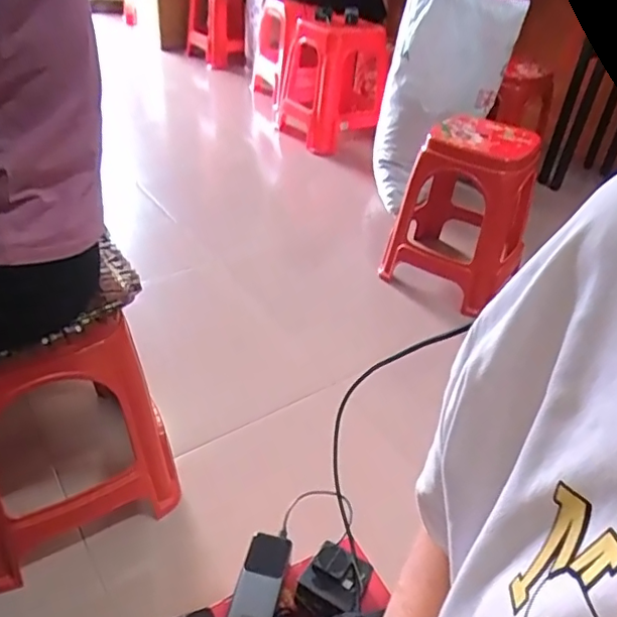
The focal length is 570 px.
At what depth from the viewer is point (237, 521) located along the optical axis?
1.07 m

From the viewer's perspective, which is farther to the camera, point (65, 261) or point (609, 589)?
point (65, 261)

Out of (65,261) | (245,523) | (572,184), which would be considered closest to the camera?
(65,261)

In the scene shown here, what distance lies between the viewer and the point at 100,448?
46.95 inches

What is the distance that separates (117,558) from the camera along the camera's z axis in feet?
3.22

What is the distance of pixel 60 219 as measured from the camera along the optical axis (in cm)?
64.5

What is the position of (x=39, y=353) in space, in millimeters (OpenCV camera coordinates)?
(-348, 58, 735)

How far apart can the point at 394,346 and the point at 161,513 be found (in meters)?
1.41

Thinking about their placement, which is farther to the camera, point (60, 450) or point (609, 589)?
point (60, 450)

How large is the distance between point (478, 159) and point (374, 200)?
0.93m

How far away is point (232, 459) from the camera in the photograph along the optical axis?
1115 millimetres

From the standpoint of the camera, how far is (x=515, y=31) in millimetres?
1880

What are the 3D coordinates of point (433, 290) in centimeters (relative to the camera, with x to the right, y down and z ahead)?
(36.5, -5.2, 166.3)

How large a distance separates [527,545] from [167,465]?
2.856 ft

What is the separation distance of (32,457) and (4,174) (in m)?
0.69

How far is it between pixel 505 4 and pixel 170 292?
141.6cm

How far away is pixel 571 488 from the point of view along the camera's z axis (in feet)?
0.76

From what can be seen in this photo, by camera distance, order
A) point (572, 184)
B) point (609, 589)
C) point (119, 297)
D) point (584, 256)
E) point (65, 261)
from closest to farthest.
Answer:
point (609, 589), point (584, 256), point (65, 261), point (119, 297), point (572, 184)

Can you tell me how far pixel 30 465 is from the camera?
3.546 feet

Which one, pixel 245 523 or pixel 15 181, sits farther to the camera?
pixel 245 523

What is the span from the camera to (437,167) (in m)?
1.54

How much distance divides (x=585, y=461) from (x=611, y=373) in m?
0.04

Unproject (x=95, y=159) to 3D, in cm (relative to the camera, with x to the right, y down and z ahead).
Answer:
(-25.0, -17.4, 66.5)
